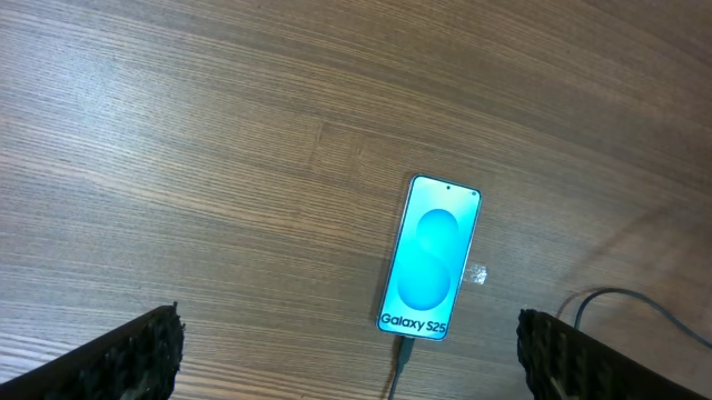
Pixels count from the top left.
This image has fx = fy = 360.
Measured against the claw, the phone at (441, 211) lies right.
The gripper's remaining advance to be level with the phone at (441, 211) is 220 millimetres.
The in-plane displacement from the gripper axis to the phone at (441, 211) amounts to 77 millimetres right and 81 millimetres down.
